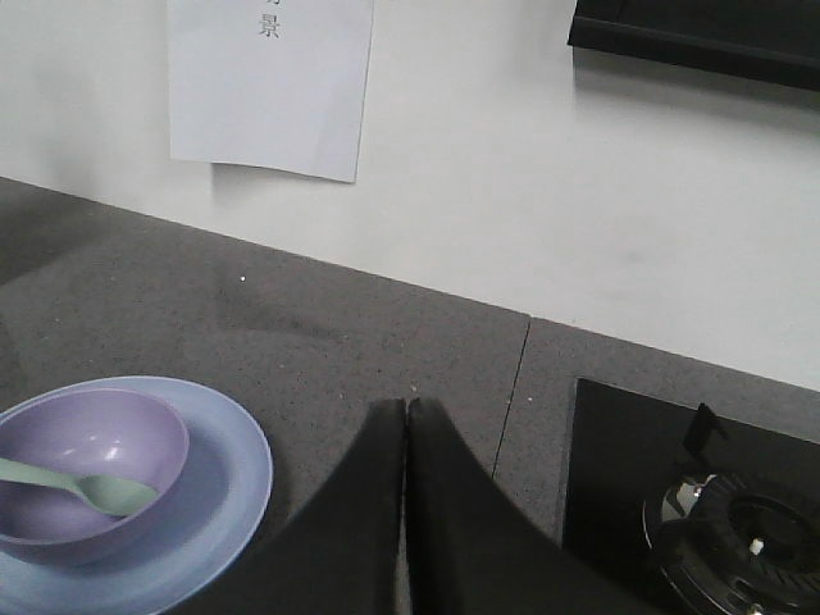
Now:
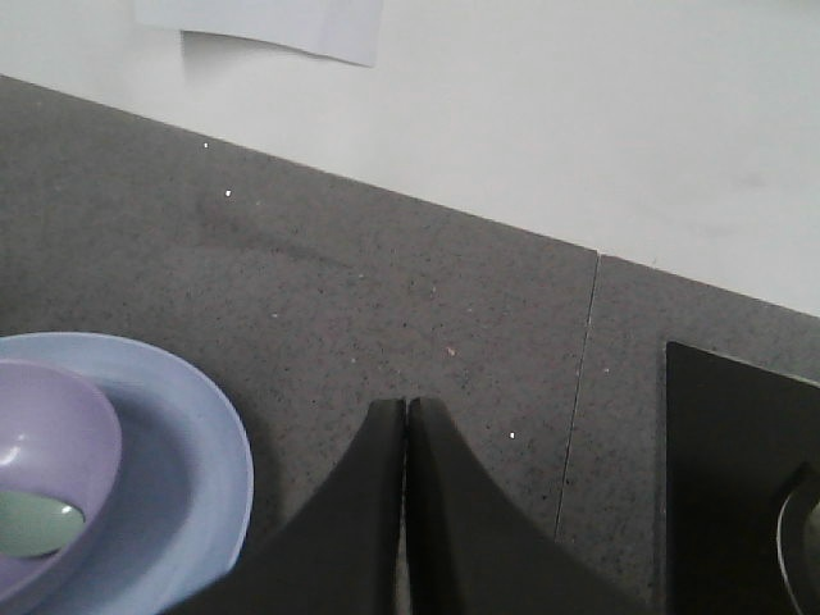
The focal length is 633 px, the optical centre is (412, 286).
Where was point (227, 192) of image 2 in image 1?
[242, 278]
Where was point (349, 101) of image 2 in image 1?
[335, 207]
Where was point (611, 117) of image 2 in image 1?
[528, 214]
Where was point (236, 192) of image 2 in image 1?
[249, 278]
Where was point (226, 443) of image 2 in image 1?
[251, 447]
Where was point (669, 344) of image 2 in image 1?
[580, 380]
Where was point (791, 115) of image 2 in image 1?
[652, 211]
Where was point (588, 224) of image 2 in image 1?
[521, 294]
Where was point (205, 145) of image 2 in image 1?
[224, 242]
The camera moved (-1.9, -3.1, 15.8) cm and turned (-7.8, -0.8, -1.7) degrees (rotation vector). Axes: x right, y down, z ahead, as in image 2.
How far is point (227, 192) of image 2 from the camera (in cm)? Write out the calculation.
Match in image 1: (242, 278)
Lens distortion: small
Without the rotation = (242, 278) rotated by (7.8, 0.8, 1.7) degrees = (251, 186)
Disparity in x = 251 − 227 = 24 px
Pixels from centre = 251 − 412 = -161 px
Depth = (focal length × move right − pixels from centre × move ahead) / disparity = (633 × (-1.9) − (-161) × 15.8) / 24 = (-1202.7 − (-2543.8)) / 24 = 1341.1 / 24 = 55.9 cm
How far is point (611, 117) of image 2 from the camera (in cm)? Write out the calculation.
Match in image 1: (528, 214)
Lens distortion: small
Without the rotation = (528, 214) rotated by (7.8, 0.8, 1.7) degrees = (544, 128)
Disparity in x = 544 − 611 = -67 px
Pixels from centre = 544 − 412 = 132 px
Depth = (focal length × move right − pixels from centre × move ahead) / disparity = (633 × (-1.9) − 132 × 15.8) / (-67) = (-1202.7 − 2085.6) / (-67) = -3288.3 / (-67) = 49.1 cm
